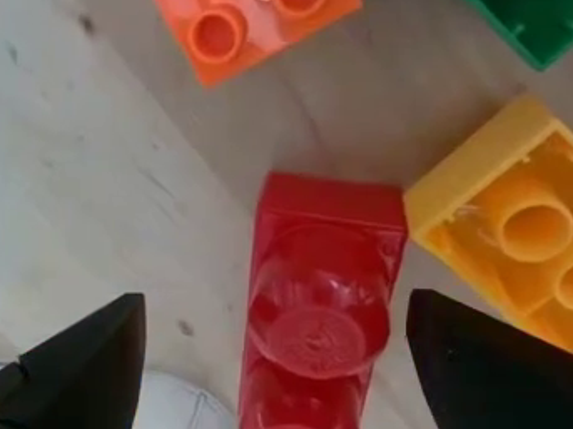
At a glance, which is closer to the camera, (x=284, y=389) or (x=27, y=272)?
(x=284, y=389)

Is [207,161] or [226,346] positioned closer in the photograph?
[207,161]

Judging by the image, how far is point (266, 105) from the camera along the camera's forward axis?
12.0cm

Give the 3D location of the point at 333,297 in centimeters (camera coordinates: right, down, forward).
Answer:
(0.8, 1.6, 10.4)

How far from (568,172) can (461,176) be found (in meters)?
0.02

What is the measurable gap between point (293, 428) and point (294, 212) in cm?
4.5

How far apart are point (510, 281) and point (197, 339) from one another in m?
0.09

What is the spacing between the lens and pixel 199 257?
0.14 metres

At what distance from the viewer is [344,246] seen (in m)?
0.11

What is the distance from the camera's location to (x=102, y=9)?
11.1 centimetres

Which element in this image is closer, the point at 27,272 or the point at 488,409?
the point at 488,409

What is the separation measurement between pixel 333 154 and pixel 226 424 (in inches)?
3.86

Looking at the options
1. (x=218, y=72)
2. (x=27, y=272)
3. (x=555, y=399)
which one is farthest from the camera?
(x=27, y=272)

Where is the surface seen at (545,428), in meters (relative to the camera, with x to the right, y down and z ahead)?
(0.032, 0.027, 0.071)

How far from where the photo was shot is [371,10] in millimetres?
108

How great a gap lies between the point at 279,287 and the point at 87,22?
7.0 cm

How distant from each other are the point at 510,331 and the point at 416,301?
0.02 m

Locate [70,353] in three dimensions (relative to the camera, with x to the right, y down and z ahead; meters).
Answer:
(-0.031, 0.020, 0.074)

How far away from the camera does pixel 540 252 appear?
10.6cm

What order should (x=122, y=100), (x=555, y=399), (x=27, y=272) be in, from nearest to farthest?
1. (x=555, y=399)
2. (x=122, y=100)
3. (x=27, y=272)

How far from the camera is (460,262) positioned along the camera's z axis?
108mm

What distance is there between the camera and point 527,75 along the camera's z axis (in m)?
0.11

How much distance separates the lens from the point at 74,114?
4.85 inches
